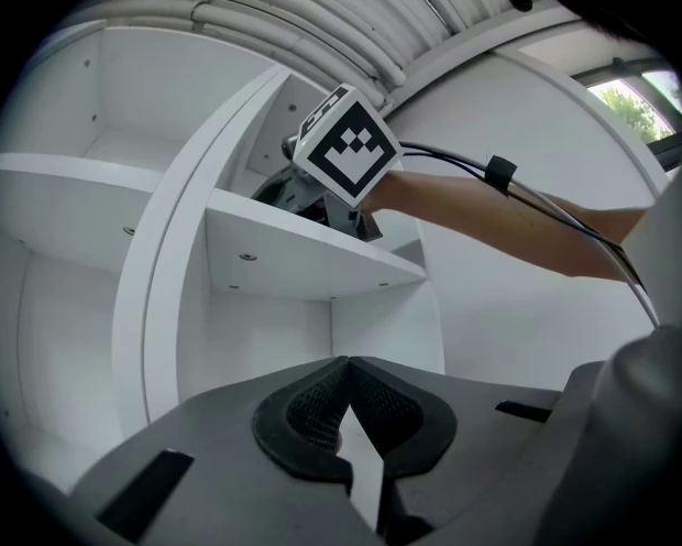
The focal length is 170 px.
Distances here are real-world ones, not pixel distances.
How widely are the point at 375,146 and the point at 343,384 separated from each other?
0.543 feet

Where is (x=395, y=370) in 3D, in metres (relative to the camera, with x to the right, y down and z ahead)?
(0.031, 0.055, 0.083)

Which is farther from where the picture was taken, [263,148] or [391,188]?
[263,148]

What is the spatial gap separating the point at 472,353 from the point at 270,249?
57.7 cm

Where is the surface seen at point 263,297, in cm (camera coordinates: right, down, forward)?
(-14.7, 4.7, 29.7)

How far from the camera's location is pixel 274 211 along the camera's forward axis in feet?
0.31

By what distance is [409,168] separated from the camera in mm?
669

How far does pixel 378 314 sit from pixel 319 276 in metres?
0.14

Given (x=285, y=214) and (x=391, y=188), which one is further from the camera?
(x=391, y=188)

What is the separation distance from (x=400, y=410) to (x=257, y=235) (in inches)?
4.95

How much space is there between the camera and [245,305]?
0.893 ft

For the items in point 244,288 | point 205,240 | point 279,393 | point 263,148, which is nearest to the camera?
point 279,393

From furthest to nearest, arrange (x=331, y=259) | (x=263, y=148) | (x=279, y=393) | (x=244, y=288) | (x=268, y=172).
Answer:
(x=268, y=172) > (x=263, y=148) > (x=244, y=288) > (x=331, y=259) > (x=279, y=393)

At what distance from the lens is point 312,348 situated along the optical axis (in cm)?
33.5

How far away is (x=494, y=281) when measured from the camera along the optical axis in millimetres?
382

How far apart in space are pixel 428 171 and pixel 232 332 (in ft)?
2.79

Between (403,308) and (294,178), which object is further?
(403,308)

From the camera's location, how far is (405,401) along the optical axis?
6.0 centimetres

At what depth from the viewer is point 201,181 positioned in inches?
2.66

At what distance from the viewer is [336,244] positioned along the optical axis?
0.402 ft

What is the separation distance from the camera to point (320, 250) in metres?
0.13

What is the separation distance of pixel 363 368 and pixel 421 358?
176 millimetres

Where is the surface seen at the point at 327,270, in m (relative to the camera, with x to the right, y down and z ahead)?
(-0.014, -0.003, 0.173)
